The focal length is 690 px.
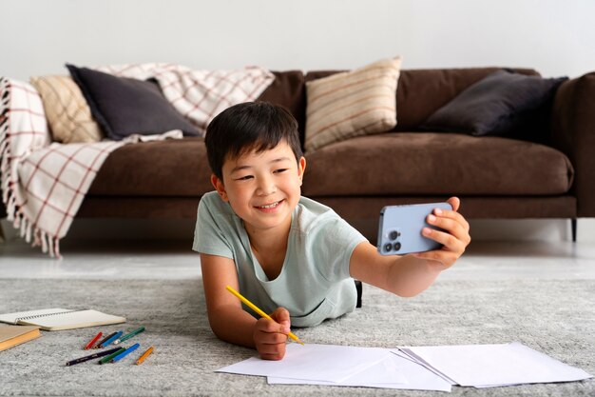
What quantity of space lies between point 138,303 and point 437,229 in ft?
3.33

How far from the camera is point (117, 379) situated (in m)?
1.20

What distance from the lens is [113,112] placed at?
3.12m

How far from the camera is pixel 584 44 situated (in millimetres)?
3520

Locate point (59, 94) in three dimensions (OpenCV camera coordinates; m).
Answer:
(-1.08, -0.47, 3.12)

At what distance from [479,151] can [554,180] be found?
0.98 feet

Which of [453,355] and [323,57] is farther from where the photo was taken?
[323,57]

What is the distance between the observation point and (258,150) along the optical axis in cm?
136

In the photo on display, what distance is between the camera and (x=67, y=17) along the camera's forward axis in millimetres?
3740

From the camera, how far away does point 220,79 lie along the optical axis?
11.2 feet

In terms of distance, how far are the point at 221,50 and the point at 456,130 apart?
1407mm

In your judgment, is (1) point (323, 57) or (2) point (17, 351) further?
(1) point (323, 57)

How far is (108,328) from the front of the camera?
1581 millimetres

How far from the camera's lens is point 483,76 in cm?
331

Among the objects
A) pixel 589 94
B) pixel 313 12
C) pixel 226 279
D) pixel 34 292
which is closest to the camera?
pixel 226 279

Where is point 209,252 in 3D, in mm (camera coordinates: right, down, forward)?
(-191, 118, 1495)

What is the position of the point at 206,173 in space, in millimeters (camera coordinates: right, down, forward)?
(-356, -97, 2699)

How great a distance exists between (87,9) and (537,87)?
2.37 metres

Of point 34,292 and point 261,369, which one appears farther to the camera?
point 34,292

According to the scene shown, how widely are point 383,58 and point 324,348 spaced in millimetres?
2532

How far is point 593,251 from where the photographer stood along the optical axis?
292 cm

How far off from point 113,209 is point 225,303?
1.48 metres

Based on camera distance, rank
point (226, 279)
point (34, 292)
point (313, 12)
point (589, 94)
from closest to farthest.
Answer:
point (226, 279), point (34, 292), point (589, 94), point (313, 12)
